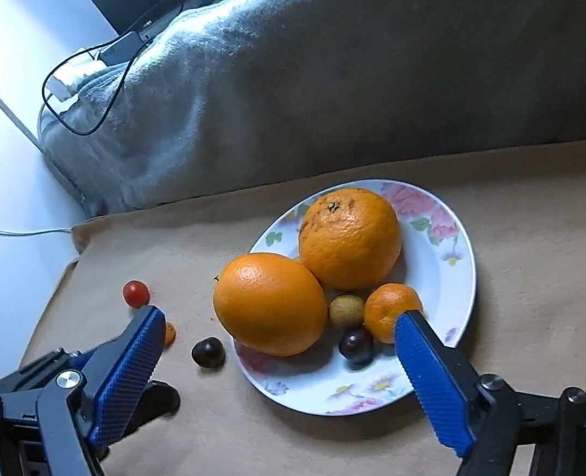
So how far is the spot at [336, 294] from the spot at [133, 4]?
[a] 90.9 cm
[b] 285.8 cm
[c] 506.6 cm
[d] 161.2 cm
[a] 90.9 cm
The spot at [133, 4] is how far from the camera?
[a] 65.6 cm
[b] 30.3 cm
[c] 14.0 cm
[a] 65.6 cm
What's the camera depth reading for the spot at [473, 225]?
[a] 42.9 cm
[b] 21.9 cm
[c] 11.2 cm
[b] 21.9 cm
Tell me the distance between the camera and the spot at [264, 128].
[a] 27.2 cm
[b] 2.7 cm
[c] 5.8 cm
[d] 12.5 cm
[a] 27.2 cm
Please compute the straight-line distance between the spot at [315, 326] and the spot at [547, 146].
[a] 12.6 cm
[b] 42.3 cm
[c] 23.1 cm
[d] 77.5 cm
[c] 23.1 cm
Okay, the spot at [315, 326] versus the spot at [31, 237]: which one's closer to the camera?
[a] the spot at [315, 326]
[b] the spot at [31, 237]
[a] the spot at [315, 326]
